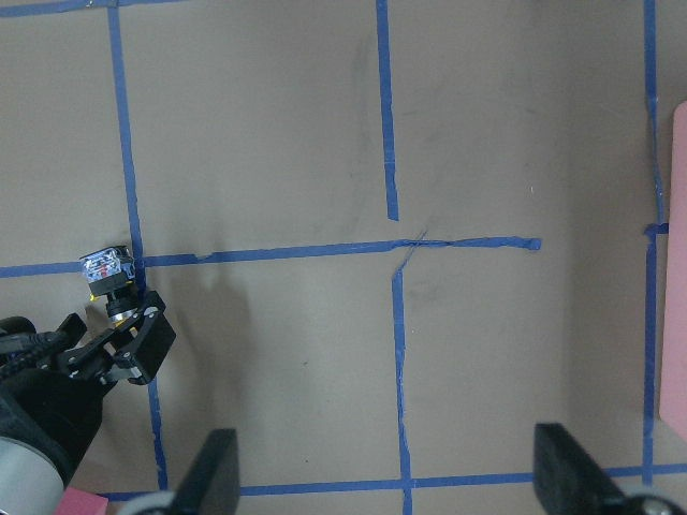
how far away is the spot at pixel column 627, row 442 from the spot at pixel column 481, row 118
(Unit: inches) Answer: 13.3 inches
how far away is the spot at pixel column 9, row 40 from the spot at pixel column 446, row 203
(Unit: inches) Answer: 16.7 inches
how far away is the spot at pixel column 321, row 145 from the spot at pixel column 35, row 453
(Unit: inches) Answer: 12.4 inches
From the camera, how far is the spot at pixel column 321, row 145 in inches? Answer: 17.8 inches
How far away does the spot at pixel column 9, row 40 sit from the point where this was shot in inches? Answer: 17.7 inches
